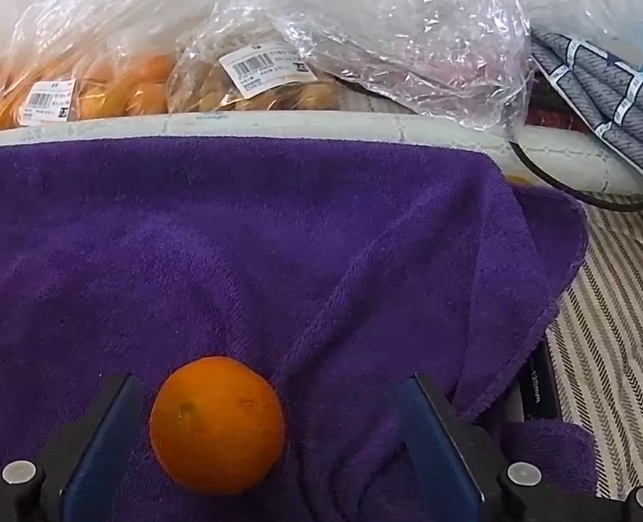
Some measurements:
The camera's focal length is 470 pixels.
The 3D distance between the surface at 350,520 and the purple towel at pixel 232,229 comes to 13 centimeters.
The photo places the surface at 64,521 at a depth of 6 centimeters.
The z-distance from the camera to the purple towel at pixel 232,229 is 21 centimeters.
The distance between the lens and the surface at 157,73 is 28 centimeters.
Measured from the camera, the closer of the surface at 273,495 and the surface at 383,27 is the surface at 273,495.
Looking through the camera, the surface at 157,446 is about 12 centimeters away.
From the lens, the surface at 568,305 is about 19 centimeters away.
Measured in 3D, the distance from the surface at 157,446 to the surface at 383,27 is 23 centimeters.
